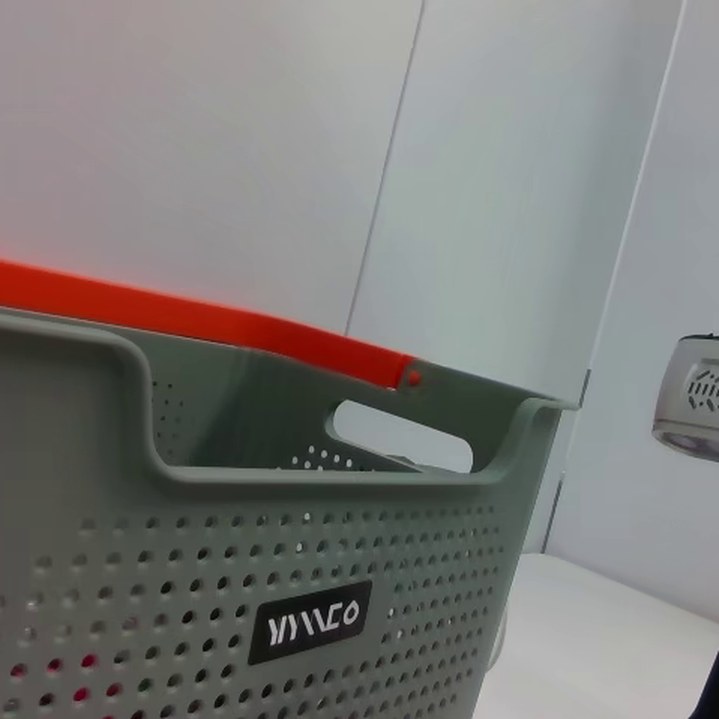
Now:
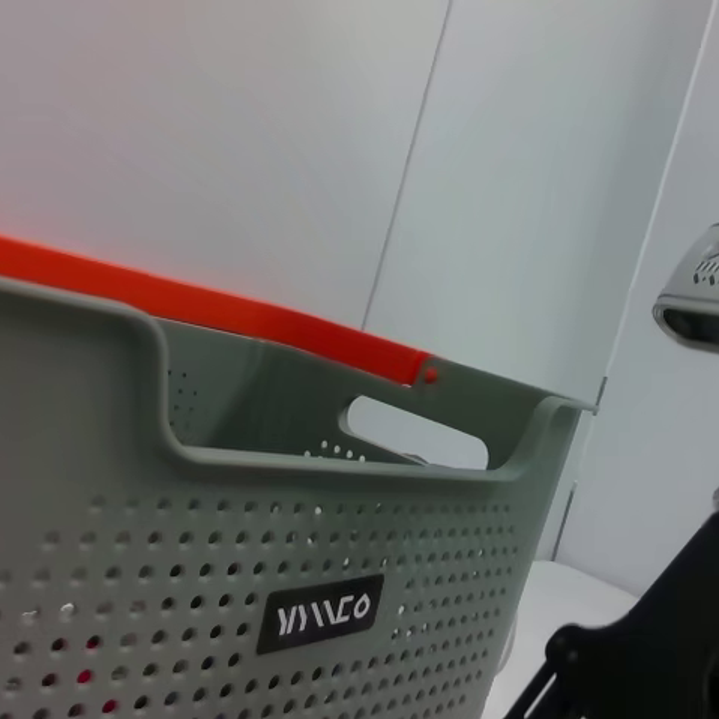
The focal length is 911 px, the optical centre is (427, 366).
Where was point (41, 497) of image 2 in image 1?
[32, 523]
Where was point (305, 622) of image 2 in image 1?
[295, 631]
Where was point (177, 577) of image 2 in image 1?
[168, 593]
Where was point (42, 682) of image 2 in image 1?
[40, 701]
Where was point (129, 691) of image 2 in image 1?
[125, 706]
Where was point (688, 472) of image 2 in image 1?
[673, 461]
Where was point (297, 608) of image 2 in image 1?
[288, 618]
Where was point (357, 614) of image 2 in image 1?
[347, 621]
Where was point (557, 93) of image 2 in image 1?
[532, 92]
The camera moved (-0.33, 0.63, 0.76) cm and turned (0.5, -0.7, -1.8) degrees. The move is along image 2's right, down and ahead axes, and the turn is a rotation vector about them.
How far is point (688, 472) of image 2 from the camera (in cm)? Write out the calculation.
Match in image 1: (673, 461)
Lens distortion: small
With the camera's turn undone = (673, 461) rotated by (-0.5, 0.7, 1.8) degrees = (682, 477)
Shift in x = 682 - 688 = -6 px, too small to triangulate
Estimated depth ≈ 91.8 cm
